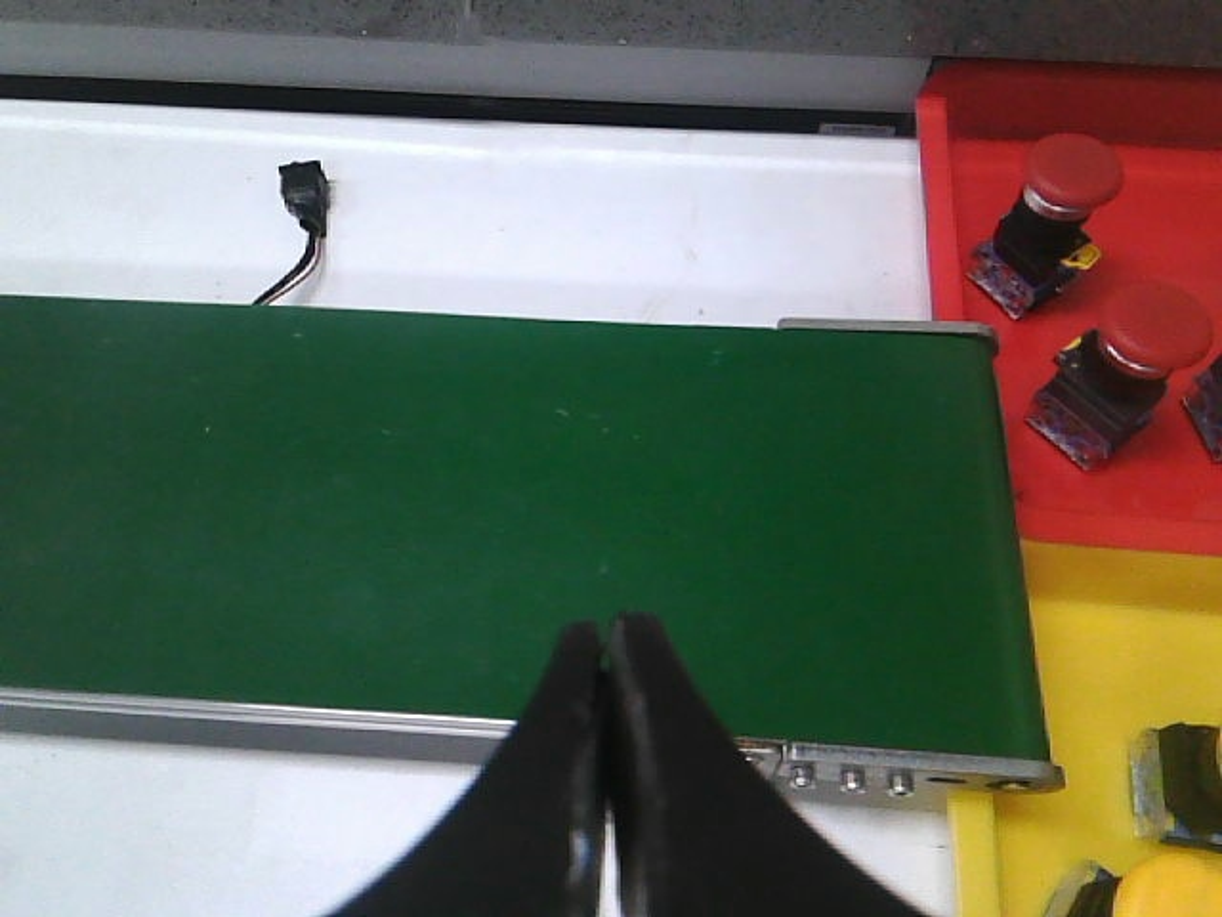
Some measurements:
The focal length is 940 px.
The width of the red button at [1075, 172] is 1.4 inches.
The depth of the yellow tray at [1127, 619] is 13.9 inches.
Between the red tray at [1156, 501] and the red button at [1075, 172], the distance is 5.2 inches.
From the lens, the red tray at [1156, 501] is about 14.8 inches away.
